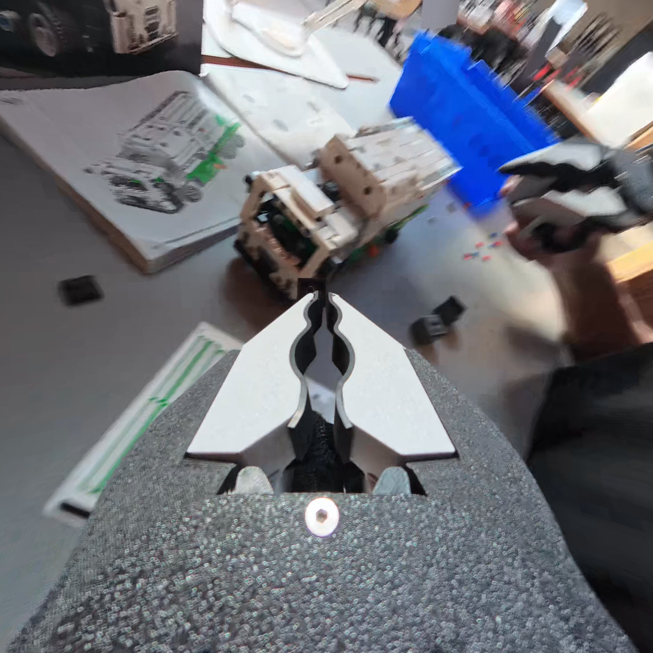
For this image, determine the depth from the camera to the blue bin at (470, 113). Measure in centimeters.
About 43.6 cm.

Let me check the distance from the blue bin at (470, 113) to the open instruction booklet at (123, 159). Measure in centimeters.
About 49.2 cm.

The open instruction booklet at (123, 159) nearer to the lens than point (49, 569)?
No.

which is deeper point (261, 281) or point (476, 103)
Point (476, 103).

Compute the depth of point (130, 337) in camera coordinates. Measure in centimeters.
About 17.1 cm.

